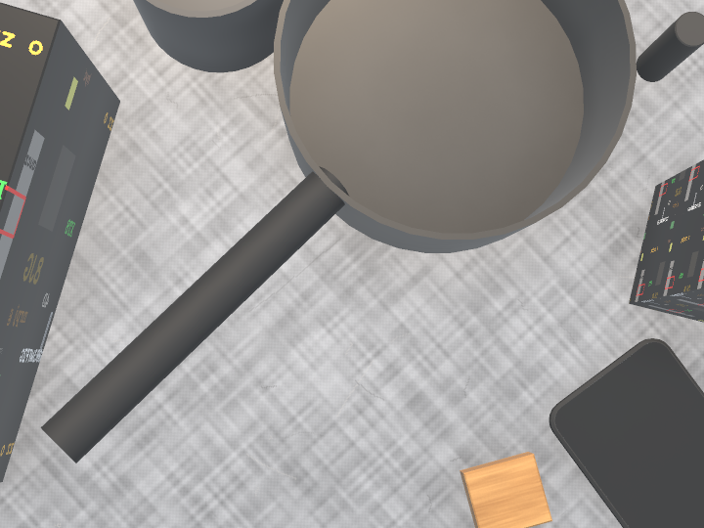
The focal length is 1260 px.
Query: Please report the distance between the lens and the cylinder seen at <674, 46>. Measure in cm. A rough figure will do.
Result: 62 centimeters
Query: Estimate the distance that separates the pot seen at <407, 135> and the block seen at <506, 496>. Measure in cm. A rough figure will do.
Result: 20 centimeters
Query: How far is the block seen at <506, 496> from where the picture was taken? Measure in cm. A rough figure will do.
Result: 64 centimeters
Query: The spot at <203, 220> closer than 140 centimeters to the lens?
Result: yep
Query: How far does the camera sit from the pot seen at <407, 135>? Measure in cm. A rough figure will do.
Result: 67 centimeters
